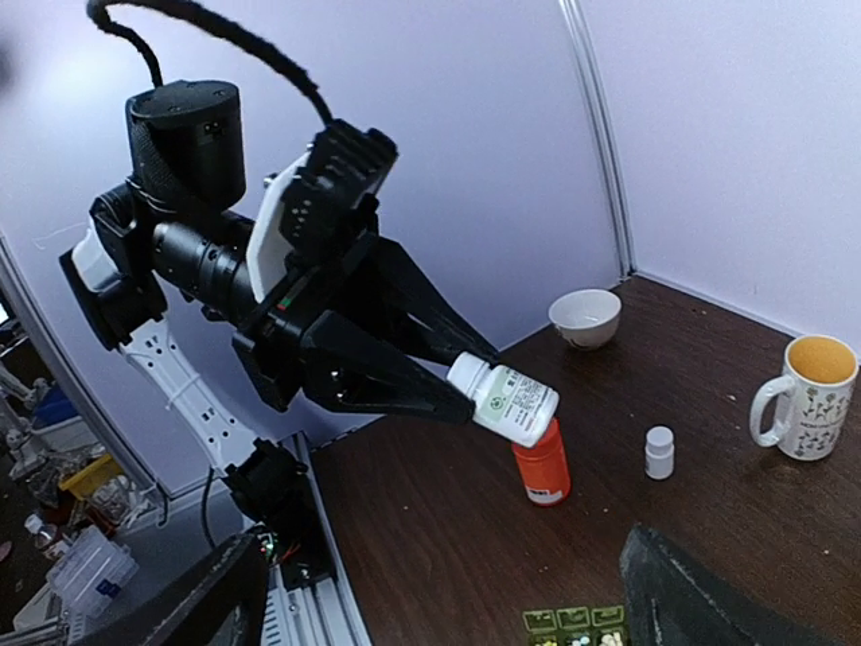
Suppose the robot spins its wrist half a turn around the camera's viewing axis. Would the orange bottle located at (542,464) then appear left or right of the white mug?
right
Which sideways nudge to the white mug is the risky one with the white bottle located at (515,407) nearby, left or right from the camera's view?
left
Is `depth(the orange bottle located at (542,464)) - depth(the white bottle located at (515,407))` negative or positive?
positive
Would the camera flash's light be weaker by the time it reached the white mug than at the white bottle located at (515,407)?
yes
